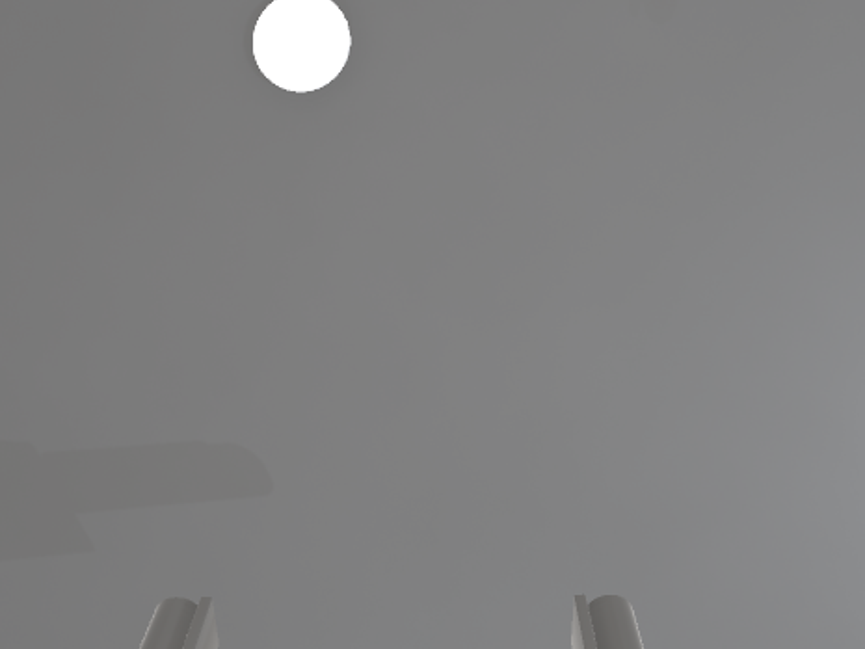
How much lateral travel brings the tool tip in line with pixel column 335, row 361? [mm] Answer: 18 to the left
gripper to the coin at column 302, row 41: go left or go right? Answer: left
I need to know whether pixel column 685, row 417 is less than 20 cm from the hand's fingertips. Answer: yes
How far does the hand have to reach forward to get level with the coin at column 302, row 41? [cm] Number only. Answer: 10.7
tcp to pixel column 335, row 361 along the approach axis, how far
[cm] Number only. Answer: 7.4
